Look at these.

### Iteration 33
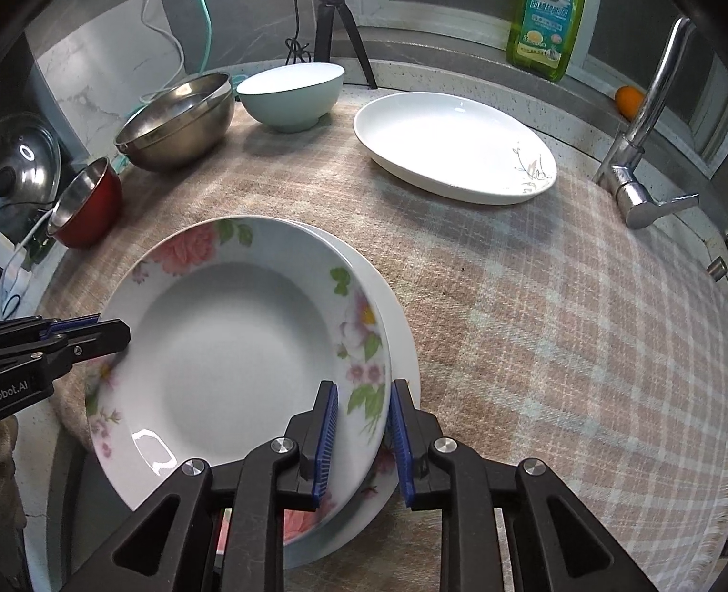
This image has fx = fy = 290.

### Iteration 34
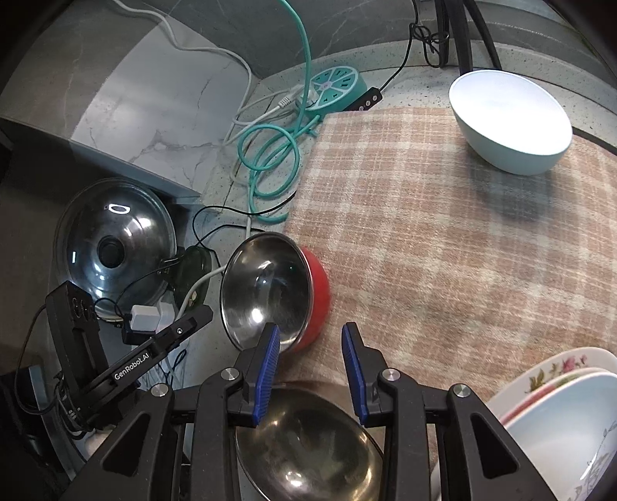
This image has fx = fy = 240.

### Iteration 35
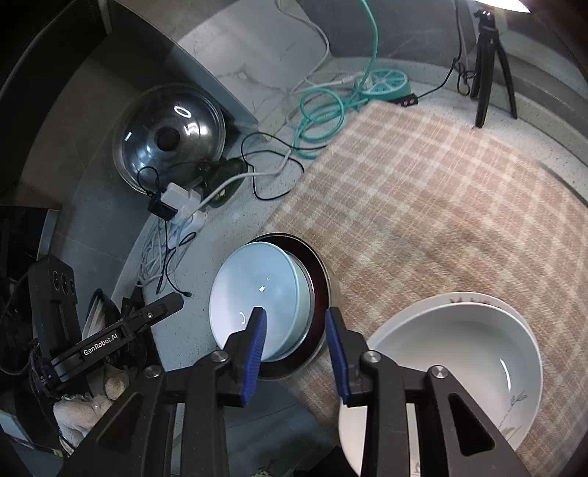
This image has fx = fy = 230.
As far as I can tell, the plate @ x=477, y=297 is 0.149 m from the camera.
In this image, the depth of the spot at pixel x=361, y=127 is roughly 0.307 m.
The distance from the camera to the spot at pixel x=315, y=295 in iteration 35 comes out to 0.186 m.
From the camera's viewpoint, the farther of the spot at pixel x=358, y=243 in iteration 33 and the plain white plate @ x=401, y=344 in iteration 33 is the spot at pixel x=358, y=243 in iteration 33.
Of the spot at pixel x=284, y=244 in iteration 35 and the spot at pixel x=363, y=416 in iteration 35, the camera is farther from the spot at pixel x=284, y=244 in iteration 35.
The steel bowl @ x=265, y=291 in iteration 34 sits 0.228 m from the camera.
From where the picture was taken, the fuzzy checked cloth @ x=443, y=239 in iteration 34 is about 0.171 m away.
